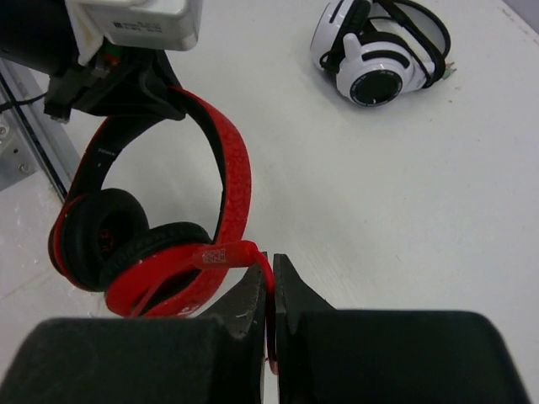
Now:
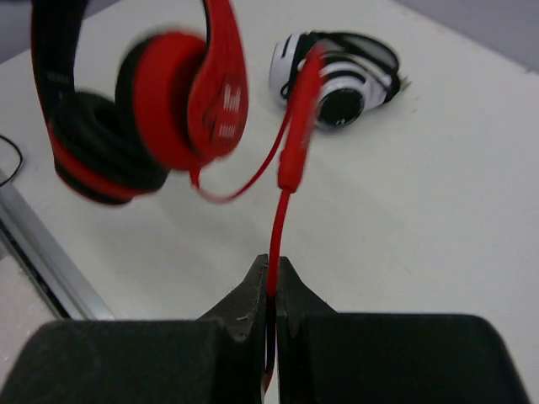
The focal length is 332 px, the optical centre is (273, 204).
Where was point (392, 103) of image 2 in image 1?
[431, 90]
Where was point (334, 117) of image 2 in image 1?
[369, 96]
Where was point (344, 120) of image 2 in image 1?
[378, 101]
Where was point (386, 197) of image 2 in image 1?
[399, 185]
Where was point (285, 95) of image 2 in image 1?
[324, 64]
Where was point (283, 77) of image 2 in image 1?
[326, 44]
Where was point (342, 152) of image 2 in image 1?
[367, 131]
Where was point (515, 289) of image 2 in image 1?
[492, 294]
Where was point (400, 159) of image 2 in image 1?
[422, 150]
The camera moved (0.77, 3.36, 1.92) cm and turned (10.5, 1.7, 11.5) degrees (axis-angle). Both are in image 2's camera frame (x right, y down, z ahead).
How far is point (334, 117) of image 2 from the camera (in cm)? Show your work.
Match in image 1: (369, 96)
Lens distortion: small
Corrected for the turn = (369, 96) rotated by (-10.5, -1.7, -11.5) degrees = (338, 145)
Disparity in y = 145 − 117 = 28 px
Pixels from centre = 145 − 204 = -59 px
Depth = (focal length × move down − pixels from centre × move ahead) ÷ disparity = (332 × 3.36 − (-59) × 1.92) ÷ 28 = (1115.52 − (-113.28)) ÷ 28 = 1228.8 ÷ 28 = 43.9 cm
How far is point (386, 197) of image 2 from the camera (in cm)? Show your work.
Match in image 1: (399, 185)
Lens distortion: small
Corrected for the turn = (399, 185) rotated by (-10.5, -1.7, -11.5) degrees = (388, 222)
Disparity in y = 222 − 197 = 25 px
Pixels from centre = 222 − 204 = 18 px
Depth = (focal length × move down − pixels from centre × move ahead) ÷ disparity = (332 × 3.36 − 18 × 1.92) ÷ 25 = (1115.52 − 34.56) ÷ 25 = 1080.96 ÷ 25 = 43.2 cm
